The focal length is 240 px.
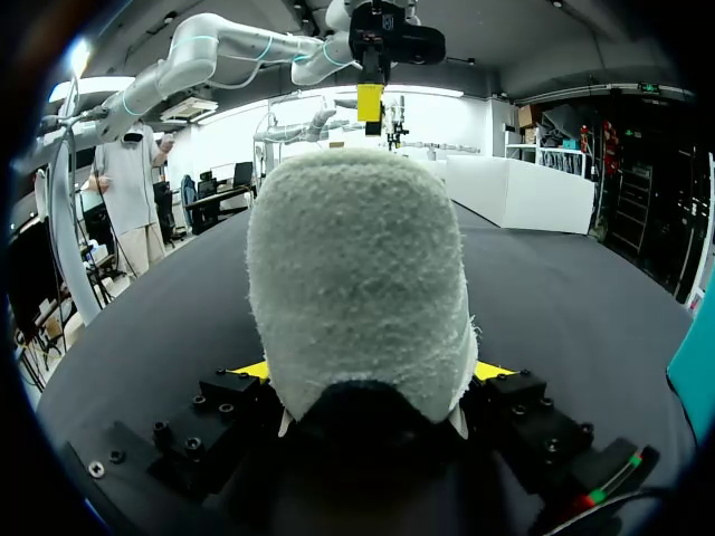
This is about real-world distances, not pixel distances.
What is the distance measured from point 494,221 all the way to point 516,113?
5285mm

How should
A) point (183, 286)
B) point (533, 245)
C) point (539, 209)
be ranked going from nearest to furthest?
point (183, 286)
point (533, 245)
point (539, 209)

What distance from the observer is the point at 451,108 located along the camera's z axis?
11.676 ft

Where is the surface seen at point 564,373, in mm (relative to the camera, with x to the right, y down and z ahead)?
(133, 69, 112)

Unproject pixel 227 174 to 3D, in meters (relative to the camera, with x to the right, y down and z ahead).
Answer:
(-3.175, -2.163, 4.017)

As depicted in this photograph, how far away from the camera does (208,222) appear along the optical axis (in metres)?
2.320

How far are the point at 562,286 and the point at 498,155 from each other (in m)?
4.873

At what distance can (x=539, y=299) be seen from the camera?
194 mm

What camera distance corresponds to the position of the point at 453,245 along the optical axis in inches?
2.50

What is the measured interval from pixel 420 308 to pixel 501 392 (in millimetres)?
42

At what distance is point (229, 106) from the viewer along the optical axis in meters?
3.295

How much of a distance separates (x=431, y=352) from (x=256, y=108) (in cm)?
549.1

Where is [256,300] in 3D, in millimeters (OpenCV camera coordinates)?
(-36, 8, 65)

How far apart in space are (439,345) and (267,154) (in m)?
2.201

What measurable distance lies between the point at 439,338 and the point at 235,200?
4665 millimetres

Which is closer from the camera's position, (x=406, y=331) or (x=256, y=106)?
(x=406, y=331)

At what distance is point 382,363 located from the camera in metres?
0.061

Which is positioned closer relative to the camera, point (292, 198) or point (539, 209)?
point (292, 198)

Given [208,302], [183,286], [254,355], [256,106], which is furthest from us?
[256,106]

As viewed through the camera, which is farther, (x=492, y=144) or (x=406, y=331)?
(x=492, y=144)

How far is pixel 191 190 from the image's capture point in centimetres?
206.7

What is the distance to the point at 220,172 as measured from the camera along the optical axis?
3.964m

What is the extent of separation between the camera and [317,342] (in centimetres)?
6.0
